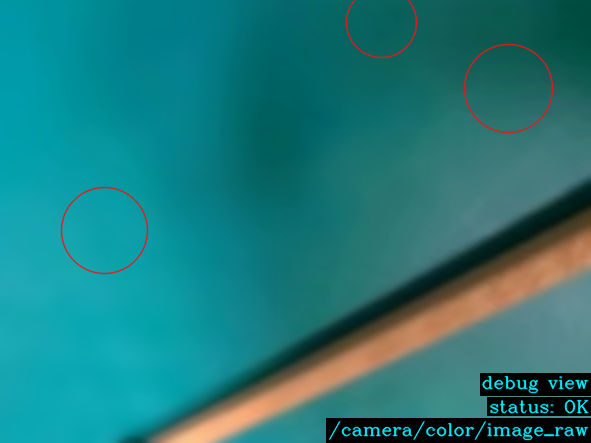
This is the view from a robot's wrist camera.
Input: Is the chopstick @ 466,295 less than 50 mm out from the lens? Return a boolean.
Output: False
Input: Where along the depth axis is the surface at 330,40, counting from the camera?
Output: About 97 mm
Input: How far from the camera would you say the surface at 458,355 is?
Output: About 120 mm
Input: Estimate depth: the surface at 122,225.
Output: About 133 mm
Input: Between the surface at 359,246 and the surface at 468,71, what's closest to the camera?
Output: The surface at 468,71
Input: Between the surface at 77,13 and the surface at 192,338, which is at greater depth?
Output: The surface at 192,338
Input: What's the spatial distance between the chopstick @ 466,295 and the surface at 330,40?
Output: About 46 mm
